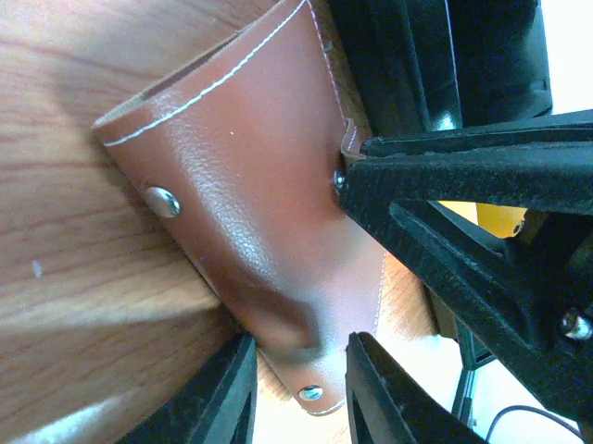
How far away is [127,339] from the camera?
2.66 inches

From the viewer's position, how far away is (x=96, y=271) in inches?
2.48

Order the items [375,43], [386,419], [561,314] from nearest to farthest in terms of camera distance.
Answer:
[386,419] < [561,314] < [375,43]

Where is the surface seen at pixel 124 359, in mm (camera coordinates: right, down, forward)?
(-32, 25, 67)

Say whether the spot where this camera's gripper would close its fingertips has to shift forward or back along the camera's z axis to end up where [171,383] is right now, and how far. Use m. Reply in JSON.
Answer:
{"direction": "back", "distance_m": 0.019}

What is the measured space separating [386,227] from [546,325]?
43 mm

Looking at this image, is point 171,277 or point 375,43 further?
point 375,43

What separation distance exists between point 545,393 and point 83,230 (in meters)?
0.10

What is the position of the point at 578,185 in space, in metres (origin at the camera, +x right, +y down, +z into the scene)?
(0.054, -0.007, 0.068)

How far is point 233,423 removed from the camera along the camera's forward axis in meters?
0.08

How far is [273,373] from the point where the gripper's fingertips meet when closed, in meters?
0.02

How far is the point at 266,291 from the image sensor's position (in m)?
0.07

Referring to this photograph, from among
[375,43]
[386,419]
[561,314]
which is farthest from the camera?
[375,43]

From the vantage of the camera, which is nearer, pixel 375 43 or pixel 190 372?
pixel 190 372

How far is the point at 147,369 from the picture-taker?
0.234ft

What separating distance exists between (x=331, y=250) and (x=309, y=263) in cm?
1.1

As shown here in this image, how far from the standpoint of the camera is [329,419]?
0.14m

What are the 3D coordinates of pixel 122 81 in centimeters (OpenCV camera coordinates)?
(-3.2, -2.6, 6.7)

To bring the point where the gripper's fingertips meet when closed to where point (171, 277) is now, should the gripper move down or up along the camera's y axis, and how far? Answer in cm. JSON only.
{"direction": "up", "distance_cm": 2.3}

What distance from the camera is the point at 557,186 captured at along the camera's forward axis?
0.07 meters

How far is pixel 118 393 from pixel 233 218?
39 millimetres

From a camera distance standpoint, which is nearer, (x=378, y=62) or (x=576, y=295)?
(x=576, y=295)

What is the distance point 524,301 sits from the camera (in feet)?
0.29

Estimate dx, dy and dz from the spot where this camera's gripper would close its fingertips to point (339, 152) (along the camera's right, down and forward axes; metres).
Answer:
(0.011, -0.054, 0.003)

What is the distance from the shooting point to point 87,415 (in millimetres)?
61

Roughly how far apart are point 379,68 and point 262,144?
0.348 ft

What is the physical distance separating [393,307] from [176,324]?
15.8 cm
